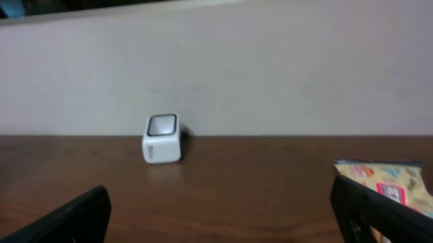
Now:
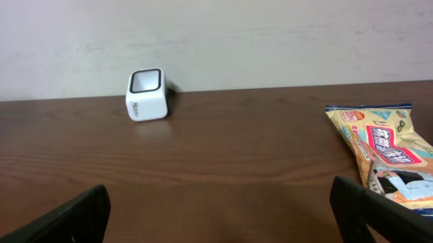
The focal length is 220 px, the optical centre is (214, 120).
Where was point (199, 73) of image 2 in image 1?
[212, 119]
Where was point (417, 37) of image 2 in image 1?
[420, 95]
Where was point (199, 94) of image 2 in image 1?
[211, 138]
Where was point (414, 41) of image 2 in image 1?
[417, 99]
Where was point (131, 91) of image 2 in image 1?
[148, 134]
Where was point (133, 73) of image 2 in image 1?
[151, 117]
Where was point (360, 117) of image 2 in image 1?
[369, 172]
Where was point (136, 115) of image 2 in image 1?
[150, 158]
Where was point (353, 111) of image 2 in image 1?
[362, 165]
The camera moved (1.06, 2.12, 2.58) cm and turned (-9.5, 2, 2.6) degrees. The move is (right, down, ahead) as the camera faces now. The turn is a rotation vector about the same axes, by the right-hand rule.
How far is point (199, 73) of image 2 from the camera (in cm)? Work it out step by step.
Same point in image 1: (212, 119)
Lens distortion: small
With the camera's turn undone = (212, 119) rotated by (9.5, -2, -2.6) degrees = (203, 82)
Parallax in y = 82 - 73 = 9 px, too small to triangulate
Depth by eye ≈ 59.9 cm
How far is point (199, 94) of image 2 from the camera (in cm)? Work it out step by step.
Same point in image 1: (211, 138)
Lens distortion: small
With the camera's turn undone = (211, 138) rotated by (9.5, -2, -2.6) degrees = (203, 102)
Parallax in y = 102 - 94 = 8 px, too small to triangulate
Depth by eye ≈ 60.7 cm
